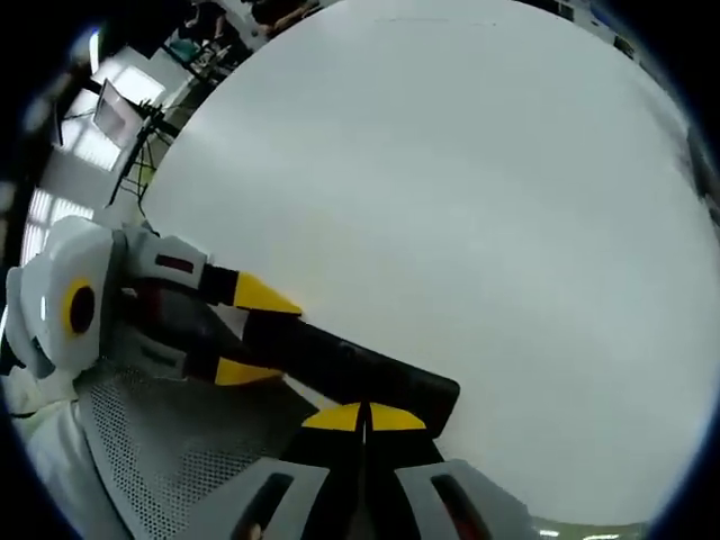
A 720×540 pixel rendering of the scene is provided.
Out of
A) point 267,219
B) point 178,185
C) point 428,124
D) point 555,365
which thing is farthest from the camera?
point 178,185

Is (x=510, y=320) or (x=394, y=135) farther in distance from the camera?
(x=394, y=135)

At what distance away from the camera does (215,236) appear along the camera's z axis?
220mm

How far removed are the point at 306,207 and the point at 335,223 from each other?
33 millimetres

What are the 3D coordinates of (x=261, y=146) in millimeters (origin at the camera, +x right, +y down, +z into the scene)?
(-117, -168, 223)

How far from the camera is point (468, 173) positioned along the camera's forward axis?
0.459ft

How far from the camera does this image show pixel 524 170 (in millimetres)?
125

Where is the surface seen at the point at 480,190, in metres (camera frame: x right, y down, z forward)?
(0.081, -0.068, 0.136)

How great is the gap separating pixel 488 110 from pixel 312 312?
0.226 m

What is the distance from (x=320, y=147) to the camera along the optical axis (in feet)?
0.619

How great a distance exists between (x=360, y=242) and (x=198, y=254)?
0.338 ft

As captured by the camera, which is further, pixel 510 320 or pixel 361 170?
pixel 361 170

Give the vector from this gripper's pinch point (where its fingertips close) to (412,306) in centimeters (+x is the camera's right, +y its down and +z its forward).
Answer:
(1.9, -4.6, 1.3)

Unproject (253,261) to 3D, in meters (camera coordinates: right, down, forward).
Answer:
(-0.094, -0.025, 0.191)

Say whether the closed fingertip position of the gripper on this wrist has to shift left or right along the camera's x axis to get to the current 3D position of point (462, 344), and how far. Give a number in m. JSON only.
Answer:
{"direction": "right", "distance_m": 0.048}

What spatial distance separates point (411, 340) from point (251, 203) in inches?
7.65

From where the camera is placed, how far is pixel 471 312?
0.421 ft

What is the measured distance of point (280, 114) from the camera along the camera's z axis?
0.226 m

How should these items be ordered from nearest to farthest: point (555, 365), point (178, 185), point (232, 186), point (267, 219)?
1. point (555, 365)
2. point (267, 219)
3. point (232, 186)
4. point (178, 185)

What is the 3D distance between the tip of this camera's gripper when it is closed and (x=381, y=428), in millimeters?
48

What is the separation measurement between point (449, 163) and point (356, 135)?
0.288ft

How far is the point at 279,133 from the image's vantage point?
0.216m

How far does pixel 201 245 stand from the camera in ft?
0.749

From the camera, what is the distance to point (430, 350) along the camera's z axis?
0.438ft

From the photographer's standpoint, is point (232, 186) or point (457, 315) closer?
point (457, 315)

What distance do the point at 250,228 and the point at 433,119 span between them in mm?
191

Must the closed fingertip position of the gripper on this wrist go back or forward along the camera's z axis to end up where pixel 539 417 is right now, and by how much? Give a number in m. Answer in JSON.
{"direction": "back", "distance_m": 0.026}
